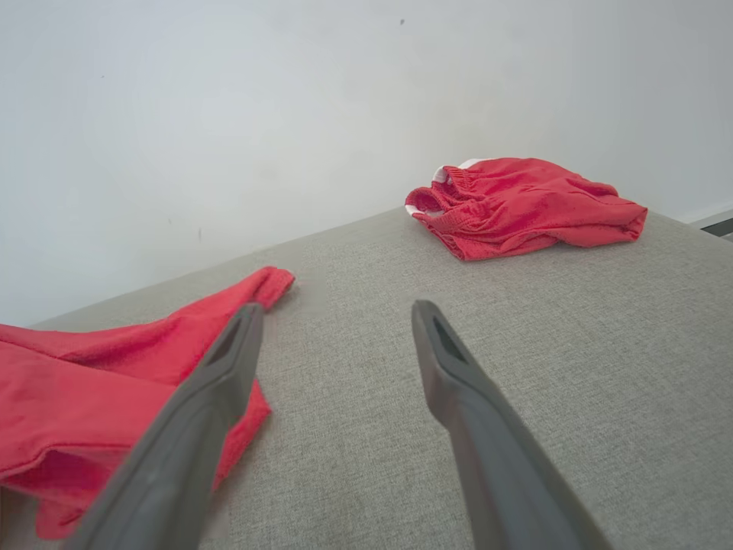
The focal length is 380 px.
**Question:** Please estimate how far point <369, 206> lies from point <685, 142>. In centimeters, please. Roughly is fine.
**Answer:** Roughly 58 centimeters.

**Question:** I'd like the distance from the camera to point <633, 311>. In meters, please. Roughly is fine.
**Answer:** Roughly 0.23 meters.

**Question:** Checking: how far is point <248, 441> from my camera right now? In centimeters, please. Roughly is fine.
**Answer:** Roughly 20 centimeters.

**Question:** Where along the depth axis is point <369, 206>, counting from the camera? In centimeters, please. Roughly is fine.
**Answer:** Roughly 63 centimeters.

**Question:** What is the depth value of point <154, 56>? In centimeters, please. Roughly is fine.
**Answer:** Roughly 50 centimeters.

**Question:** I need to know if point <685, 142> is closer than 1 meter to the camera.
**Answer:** Yes.

